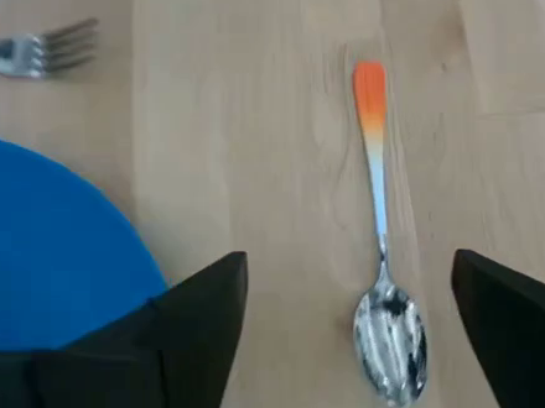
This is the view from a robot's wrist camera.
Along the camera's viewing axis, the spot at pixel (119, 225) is 7.4 inches out.
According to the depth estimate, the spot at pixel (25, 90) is 8.9 inches from the camera.
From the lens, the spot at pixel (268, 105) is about 8.7 inches away.
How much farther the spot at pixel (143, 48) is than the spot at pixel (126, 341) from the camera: 6.6 inches.
